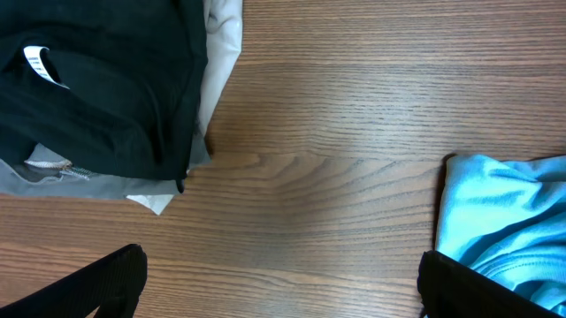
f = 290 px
1. If I push the blue cloth at (501, 221) from its right side, will it move toward the centre or away from the centre of the photo?
Toward the centre.
2. If a marble started at the black garment at (126, 44) and rolled straight toward the left edge of the photo, would it cross the photo's centre line?
No.
3. Panning which way, left or right, would carry the black garment at (126, 44) out of view before it ever reaches the centre?
Right.
